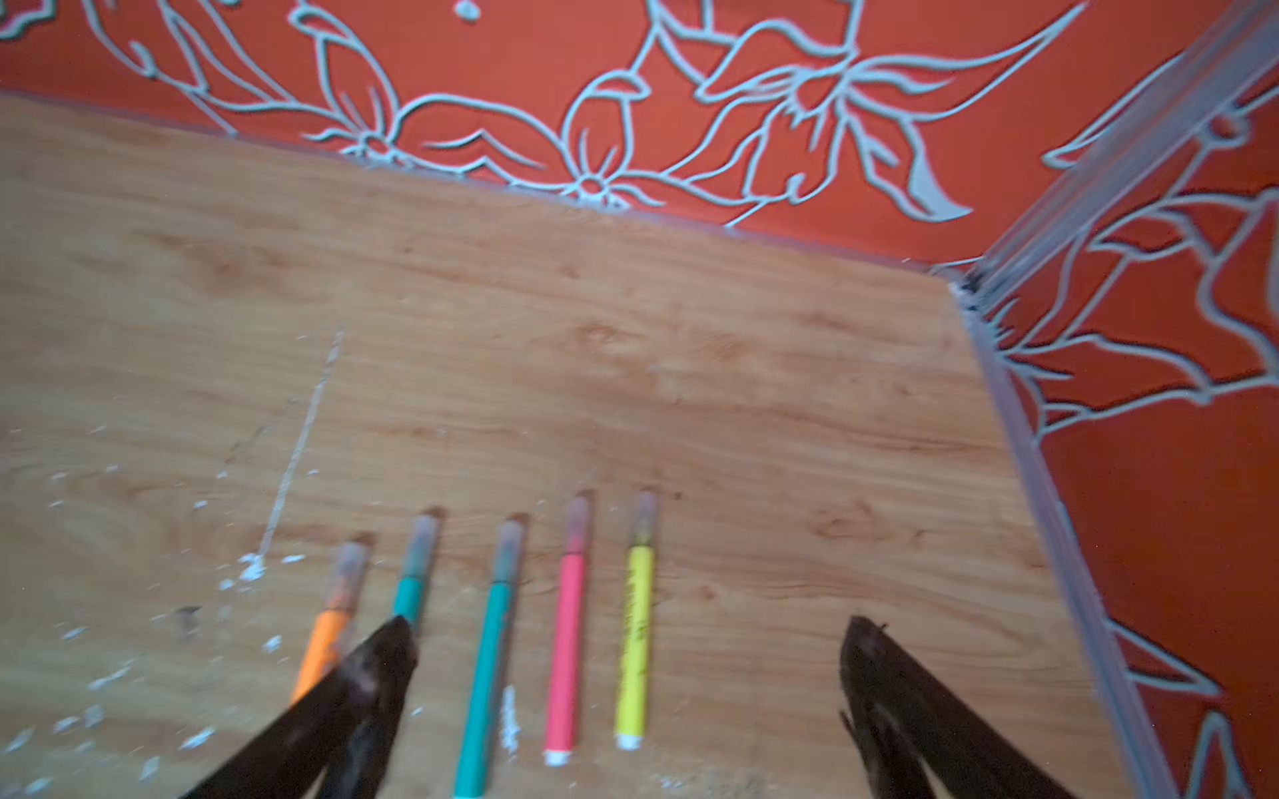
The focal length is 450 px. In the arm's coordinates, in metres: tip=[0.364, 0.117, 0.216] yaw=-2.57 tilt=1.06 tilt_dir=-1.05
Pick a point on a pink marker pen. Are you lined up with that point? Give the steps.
Pink marker pen: at (561, 703)
Going straight down, the gripper lands at: (589, 684)
Offset right in the picture: about -0.015 m
Offset up in the picture: about -0.008 m
Picture right, in the arm's axes = (cos(yaw), sin(yaw)) = (cos(-2.57), sin(-2.57)) = (-0.841, -0.541)
Picture up, in the arm's axes = (-sin(yaw), cos(yaw)) = (0.541, -0.841)
Move = offset right * picture right + offset up * picture up = -0.015 * (-0.841, -0.541) + (-0.008) * (0.541, -0.841) = (0.008, 0.015) m
Target = tip + move = (0.364, 0.117) + (0.008, 0.015) = (0.372, 0.132) m
Length of the move = sqrt(0.008^2 + 0.015^2) = 0.017 m
Lined up (within 0.02 m)? 0.017 < 0.02, so yes
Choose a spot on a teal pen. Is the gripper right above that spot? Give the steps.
Teal pen: at (473, 761)
Going straight down, the gripper lands at: (589, 684)
Offset right in the picture: about -0.058 m
Offset up in the picture: about -0.031 m
Picture right, in the arm's axes = (cos(yaw), sin(yaw)) = (cos(-2.57), sin(-2.57)) = (-0.841, -0.541)
Picture up, in the arm's axes = (-sin(yaw), cos(yaw)) = (0.541, -0.841)
Move = offset right * picture right + offset up * picture up = -0.058 * (-0.841, -0.541) + (-0.031) * (0.541, -0.841) = (0.032, 0.057) m
Target = tip + move = (0.364, 0.117) + (0.032, 0.057) = (0.396, 0.174) m
Length of the move = sqrt(0.032^2 + 0.057^2) = 0.065 m
Lined up (within 0.02 m)? 0.065 >= 0.02, so no
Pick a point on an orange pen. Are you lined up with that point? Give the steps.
Orange pen: at (313, 661)
Going straight down, the gripper lands at: (589, 684)
Offset right in the picture: about -0.152 m
Offset up in the picture: about 0.010 m
Picture right, in the arm's axes = (cos(yaw), sin(yaw)) = (cos(-2.57), sin(-2.57)) = (-0.841, -0.541)
Picture up, in the arm's axes = (-sin(yaw), cos(yaw)) = (0.541, -0.841)
Move = offset right * picture right + offset up * picture up = -0.152 * (-0.841, -0.541) + 0.010 * (0.541, -0.841) = (0.133, 0.074) m
Target = tip + move = (0.364, 0.117) + (0.133, 0.074) = (0.497, 0.191) m
Length of the move = sqrt(0.133^2 + 0.074^2) = 0.152 m
Lined up (within 0.02 m)? 0.152 >= 0.02, so no
